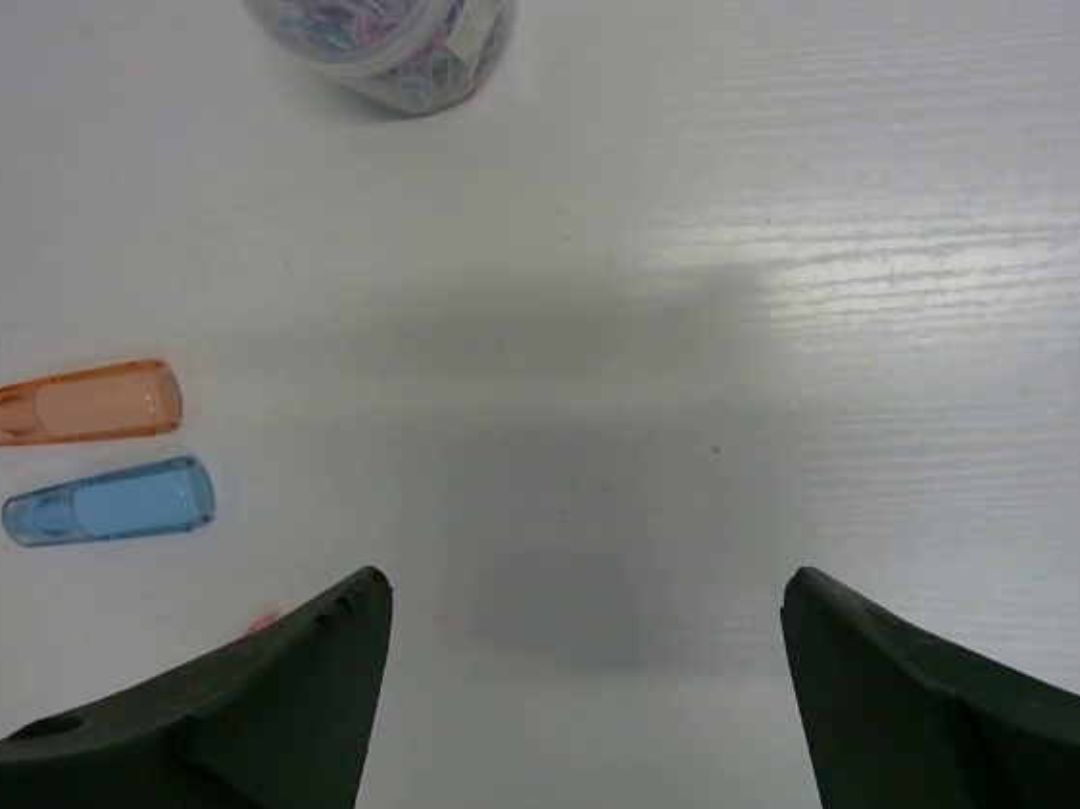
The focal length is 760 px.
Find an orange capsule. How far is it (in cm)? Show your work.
Location: (77, 404)
Opposite edges: (70, 374), (79, 440)
Span in the image = sqrt((79 - 70)^2 + (440 - 374)^2) = 67 px
Physical span ≈ 2.4 cm
Depth = focal length * physical span / span in the image = 760 * 2.4 / 67 = 27.2 cm
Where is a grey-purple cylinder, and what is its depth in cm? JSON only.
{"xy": [385, 47], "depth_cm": 19.1}
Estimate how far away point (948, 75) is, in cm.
21.4
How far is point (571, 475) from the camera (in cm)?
25.4
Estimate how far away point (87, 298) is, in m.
0.268
